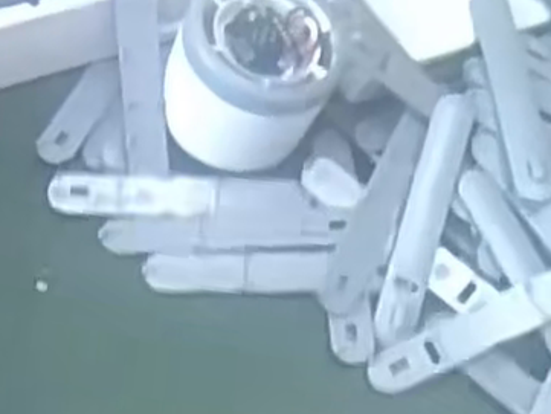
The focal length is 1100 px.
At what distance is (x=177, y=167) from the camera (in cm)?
40.8

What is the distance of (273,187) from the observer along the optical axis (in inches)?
16.07

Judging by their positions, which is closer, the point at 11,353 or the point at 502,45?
the point at 11,353

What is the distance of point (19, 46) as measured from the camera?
0.398 meters

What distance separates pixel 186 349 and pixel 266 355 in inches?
1.08

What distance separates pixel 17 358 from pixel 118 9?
13.1 cm

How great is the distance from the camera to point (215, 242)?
396 mm

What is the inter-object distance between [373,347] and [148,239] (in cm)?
8.8

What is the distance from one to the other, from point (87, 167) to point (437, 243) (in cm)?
13.0

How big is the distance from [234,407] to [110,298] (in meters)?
0.057

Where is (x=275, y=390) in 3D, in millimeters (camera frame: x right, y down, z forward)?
(0, 62, 376)

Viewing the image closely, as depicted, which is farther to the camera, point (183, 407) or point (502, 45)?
point (502, 45)

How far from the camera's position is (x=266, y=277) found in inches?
15.33

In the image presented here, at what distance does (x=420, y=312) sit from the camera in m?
0.390

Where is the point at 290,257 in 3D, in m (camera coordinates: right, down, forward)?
(0.005, 0.018, 0.393)

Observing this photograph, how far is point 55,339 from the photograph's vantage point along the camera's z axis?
37.3 centimetres

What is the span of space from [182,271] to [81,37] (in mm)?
95

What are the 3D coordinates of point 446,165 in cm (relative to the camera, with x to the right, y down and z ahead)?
(6.1, -1.5, 40.4)

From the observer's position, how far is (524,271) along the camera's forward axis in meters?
0.395

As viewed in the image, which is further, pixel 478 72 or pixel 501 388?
pixel 478 72

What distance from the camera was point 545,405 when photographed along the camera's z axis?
377mm
